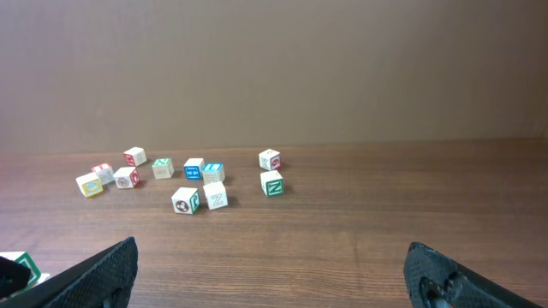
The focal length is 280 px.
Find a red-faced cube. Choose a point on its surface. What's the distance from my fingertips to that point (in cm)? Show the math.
Where the fingertips would meet: pixel (270, 255), depth ≈ 9.5 cm
Red-faced cube: pixel (126, 175), depth ≈ 49.9 cm
Ahead = object depth - fingertip depth = 49.9 - 9.5 = 40.4 cm
Right of the fingertips ≈ -26.2 cm
Down from the fingertips ≈ 0.6 cm
Straight-line distance = √(ahead² + right² + down²) = √(40.4² + (-26.2)² + 0.6²) = 48.2 cm
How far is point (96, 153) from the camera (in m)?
0.678
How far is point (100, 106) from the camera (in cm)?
63.7
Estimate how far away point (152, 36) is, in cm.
55.8
